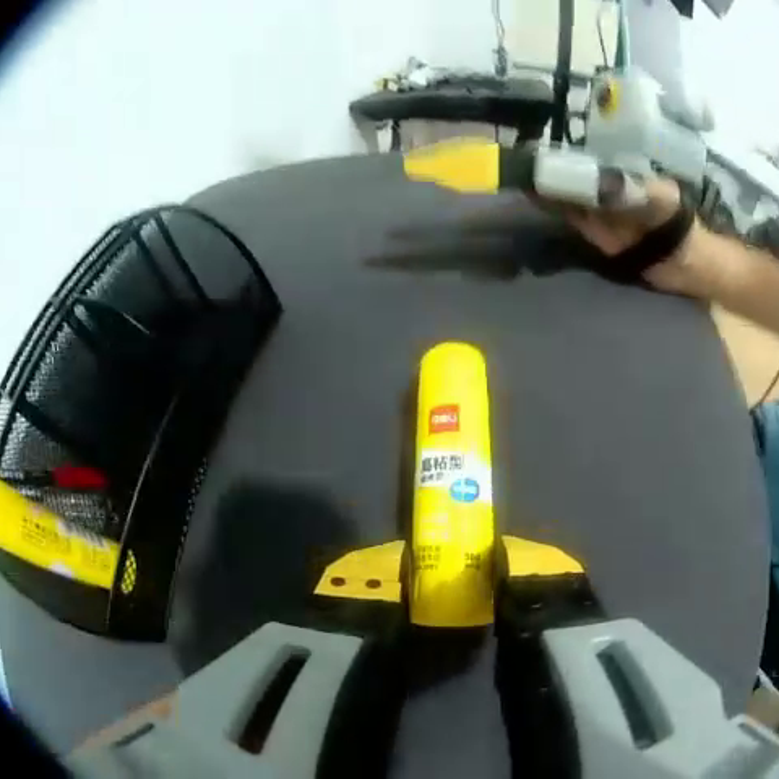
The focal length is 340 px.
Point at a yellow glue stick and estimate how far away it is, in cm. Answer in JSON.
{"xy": [451, 471], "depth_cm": 11.6}
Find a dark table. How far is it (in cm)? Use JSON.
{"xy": [614, 421], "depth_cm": 15.5}
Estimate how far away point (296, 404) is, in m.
0.17
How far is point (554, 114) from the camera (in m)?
0.66
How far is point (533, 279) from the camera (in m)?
0.21
